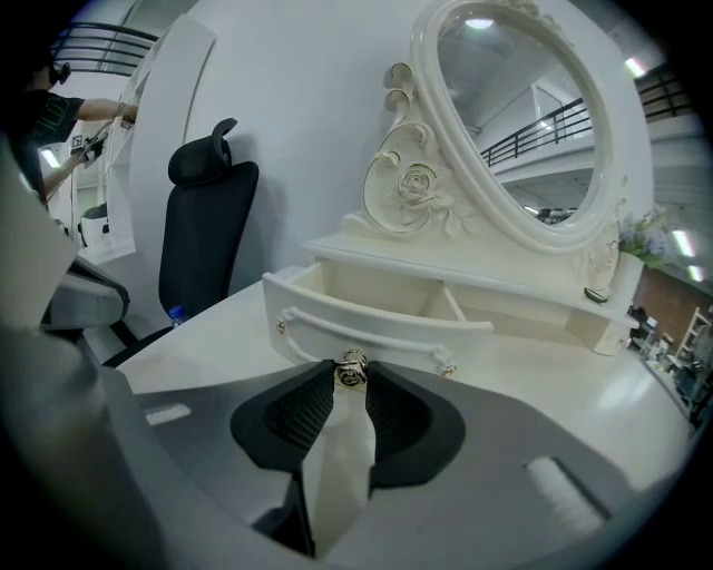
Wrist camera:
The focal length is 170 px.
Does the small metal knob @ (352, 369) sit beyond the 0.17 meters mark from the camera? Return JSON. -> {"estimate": false}
